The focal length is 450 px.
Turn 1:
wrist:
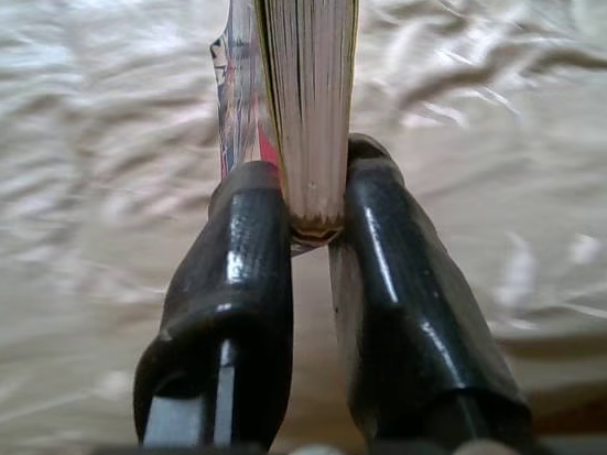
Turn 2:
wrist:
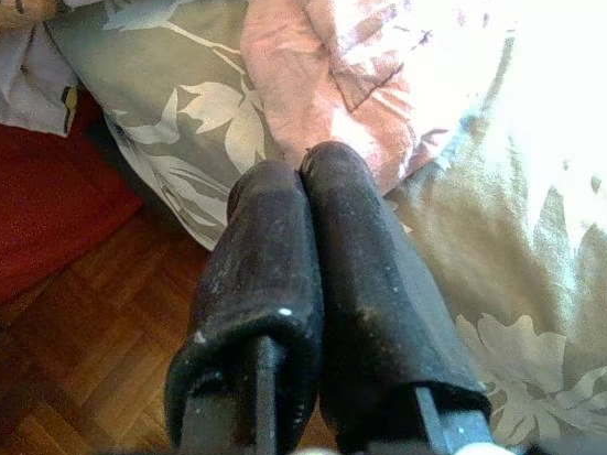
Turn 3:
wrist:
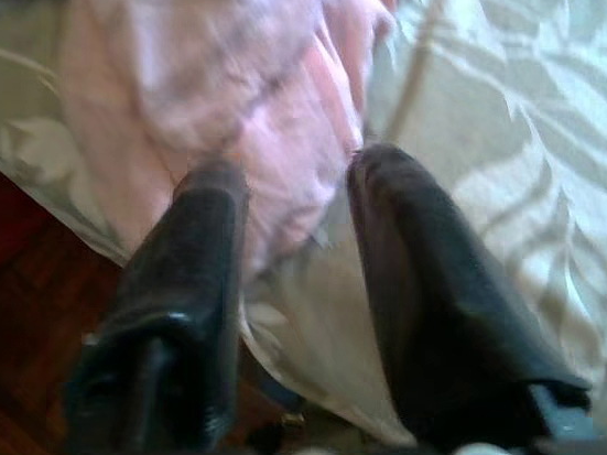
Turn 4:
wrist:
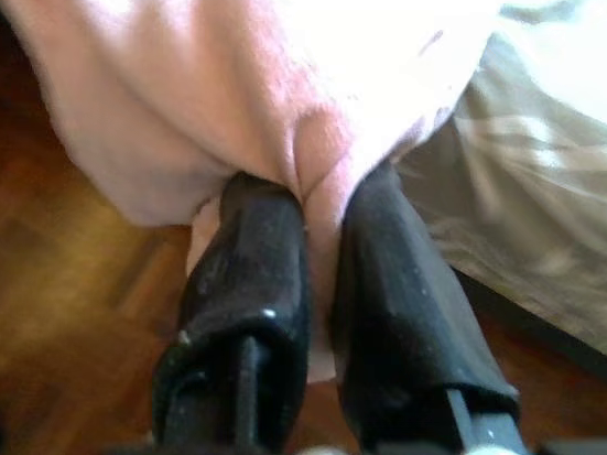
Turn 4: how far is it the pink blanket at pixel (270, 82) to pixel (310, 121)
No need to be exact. Roughly 1 centimetre
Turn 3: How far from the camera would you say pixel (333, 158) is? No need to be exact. Roughly 18 centimetres
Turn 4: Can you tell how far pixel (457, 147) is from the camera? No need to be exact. Roughly 35 centimetres
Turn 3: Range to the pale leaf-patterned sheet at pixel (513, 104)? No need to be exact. Roughly 18 centimetres
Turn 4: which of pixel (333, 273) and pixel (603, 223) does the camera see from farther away Pixel (603, 223)
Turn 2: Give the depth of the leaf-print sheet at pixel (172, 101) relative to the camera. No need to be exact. Roughly 29 centimetres
